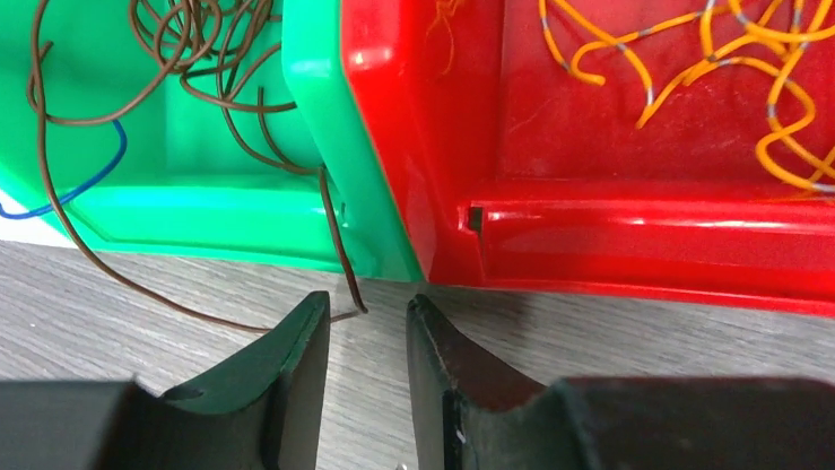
The along-axis distance from the fingertips to the green bin at (189, 200) works out to 0.9 centimetres.
Relative to my fingers, the red bin at (565, 200) is on my right.
Relative to my fingers, the green bin at (189, 200) is on my left.
